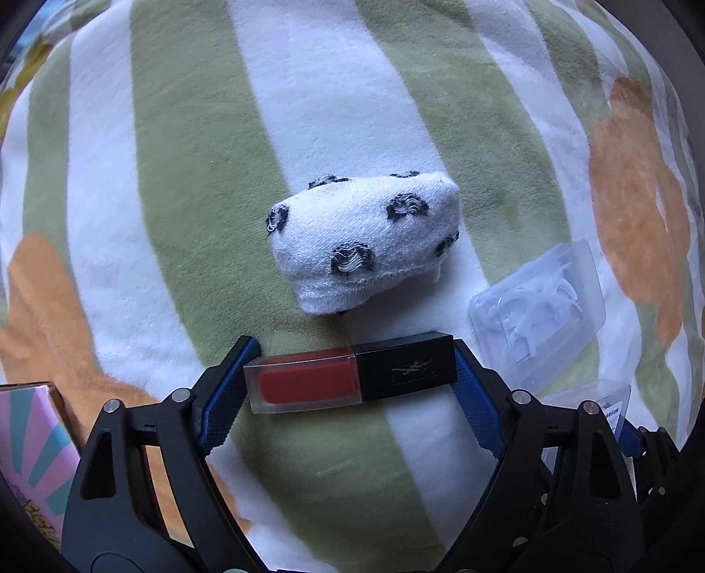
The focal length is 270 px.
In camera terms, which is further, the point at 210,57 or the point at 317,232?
the point at 210,57

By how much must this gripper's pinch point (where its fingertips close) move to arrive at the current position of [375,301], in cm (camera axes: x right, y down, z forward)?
(0.9, -2.1, -1.9)

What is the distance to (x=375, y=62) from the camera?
11.6 cm

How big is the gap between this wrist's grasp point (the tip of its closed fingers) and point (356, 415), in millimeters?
39

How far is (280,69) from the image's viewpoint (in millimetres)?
111

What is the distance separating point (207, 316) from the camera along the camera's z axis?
0.103 m

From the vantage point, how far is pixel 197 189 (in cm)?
10.3

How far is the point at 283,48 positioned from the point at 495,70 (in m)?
0.130

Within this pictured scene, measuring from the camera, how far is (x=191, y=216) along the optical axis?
0.103 meters

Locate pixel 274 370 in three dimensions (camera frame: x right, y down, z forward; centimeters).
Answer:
(-2.8, 3.7, 8.9)

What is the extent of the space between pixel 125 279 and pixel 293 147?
103mm

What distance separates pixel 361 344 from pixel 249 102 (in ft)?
0.414

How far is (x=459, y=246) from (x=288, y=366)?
0.289ft

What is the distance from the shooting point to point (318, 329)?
10.8 centimetres

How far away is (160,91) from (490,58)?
20.6 cm

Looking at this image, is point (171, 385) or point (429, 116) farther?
point (429, 116)

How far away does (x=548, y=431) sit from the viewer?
0.054m

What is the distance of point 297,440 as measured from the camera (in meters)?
0.101

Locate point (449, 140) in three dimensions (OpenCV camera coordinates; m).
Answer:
(0.047, -0.062, 0.117)

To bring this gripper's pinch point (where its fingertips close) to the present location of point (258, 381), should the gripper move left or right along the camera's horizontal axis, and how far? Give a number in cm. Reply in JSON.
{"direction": "left", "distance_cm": 3.4}

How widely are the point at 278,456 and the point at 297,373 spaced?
0.052 metres

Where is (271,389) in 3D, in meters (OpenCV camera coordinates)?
(-0.030, 0.045, 0.089)

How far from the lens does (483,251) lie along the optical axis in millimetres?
117

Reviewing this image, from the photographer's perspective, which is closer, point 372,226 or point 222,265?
point 372,226

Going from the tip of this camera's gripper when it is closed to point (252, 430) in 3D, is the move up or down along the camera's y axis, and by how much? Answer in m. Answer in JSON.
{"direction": "down", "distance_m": 0.040}
